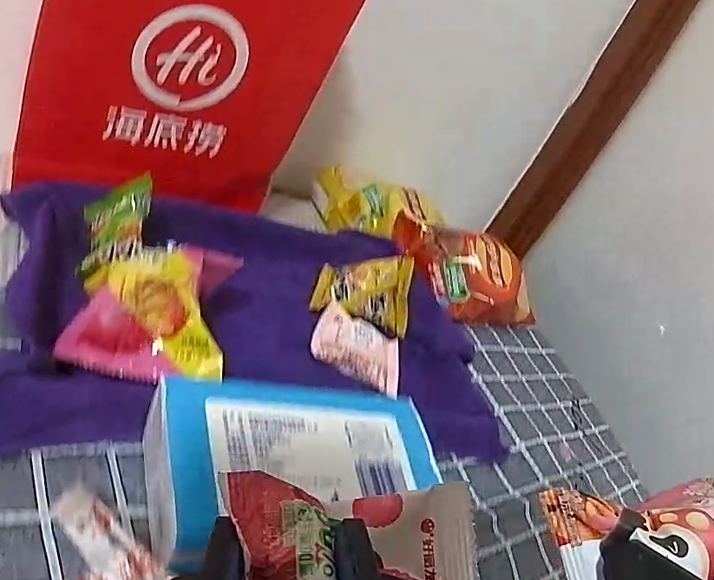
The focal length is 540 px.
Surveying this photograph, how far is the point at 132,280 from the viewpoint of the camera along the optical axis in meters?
0.284

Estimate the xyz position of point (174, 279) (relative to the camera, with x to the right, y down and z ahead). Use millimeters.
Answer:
(-102, -8, 290)

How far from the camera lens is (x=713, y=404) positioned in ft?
1.890

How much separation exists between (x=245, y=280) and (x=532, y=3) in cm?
50.6

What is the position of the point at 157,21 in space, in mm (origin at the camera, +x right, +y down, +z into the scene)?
(-127, -193, 318)

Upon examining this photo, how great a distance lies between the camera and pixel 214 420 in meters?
0.239

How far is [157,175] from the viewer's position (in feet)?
1.337

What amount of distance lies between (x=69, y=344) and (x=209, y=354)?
85 millimetres

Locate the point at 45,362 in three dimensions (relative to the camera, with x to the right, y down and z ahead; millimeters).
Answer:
(-159, 32, 239)

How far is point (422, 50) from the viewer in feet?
1.898

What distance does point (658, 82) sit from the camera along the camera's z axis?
661 mm

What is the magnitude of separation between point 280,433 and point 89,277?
0.172 m

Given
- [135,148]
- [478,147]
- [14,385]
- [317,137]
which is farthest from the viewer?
[478,147]

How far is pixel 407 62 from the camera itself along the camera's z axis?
58.2 centimetres

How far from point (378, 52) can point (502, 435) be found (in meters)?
0.418

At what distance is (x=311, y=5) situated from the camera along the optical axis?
35.9 cm

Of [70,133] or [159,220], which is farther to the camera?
[159,220]

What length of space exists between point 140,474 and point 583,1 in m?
0.749

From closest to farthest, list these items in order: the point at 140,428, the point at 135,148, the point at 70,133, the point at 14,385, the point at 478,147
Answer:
the point at 14,385, the point at 140,428, the point at 70,133, the point at 135,148, the point at 478,147

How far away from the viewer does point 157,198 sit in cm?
40.5

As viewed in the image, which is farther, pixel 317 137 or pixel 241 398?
pixel 317 137

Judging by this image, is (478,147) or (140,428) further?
(478,147)

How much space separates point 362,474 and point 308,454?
3.1 cm
